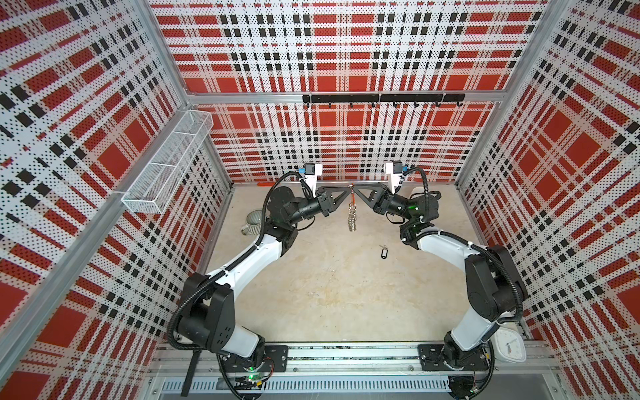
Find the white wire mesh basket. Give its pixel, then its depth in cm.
(172, 159), 79.0 cm
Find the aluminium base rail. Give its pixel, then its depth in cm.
(509, 358), 72.0 cm
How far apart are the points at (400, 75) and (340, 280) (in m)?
0.78
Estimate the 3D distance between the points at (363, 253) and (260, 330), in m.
0.46
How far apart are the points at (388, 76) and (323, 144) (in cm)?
39.9
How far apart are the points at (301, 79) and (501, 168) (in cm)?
85.2
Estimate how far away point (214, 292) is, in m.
0.43
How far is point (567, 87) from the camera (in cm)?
70.3
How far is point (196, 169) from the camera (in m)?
1.02
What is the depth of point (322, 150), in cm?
116.5
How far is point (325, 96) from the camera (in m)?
0.90
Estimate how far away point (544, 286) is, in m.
0.78
